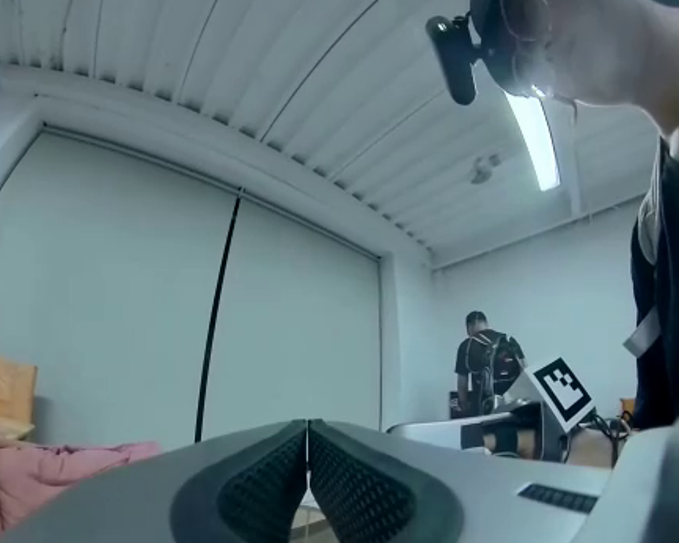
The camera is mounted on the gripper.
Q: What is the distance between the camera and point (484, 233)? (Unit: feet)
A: Approx. 9.6 feet.
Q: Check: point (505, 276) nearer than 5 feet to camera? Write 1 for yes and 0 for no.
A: 0
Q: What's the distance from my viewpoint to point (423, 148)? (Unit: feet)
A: Approx. 6.4 feet.
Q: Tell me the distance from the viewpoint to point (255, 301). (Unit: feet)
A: Approx. 5.4 feet.
